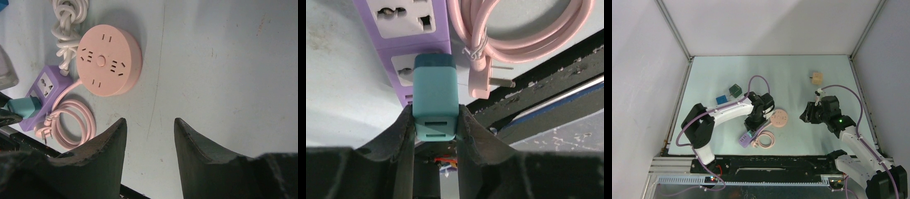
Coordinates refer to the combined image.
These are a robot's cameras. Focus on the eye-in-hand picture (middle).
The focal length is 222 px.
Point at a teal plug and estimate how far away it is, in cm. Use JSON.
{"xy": [435, 93], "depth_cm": 12.6}
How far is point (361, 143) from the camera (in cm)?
32.9
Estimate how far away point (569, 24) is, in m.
0.162
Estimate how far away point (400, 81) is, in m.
0.169
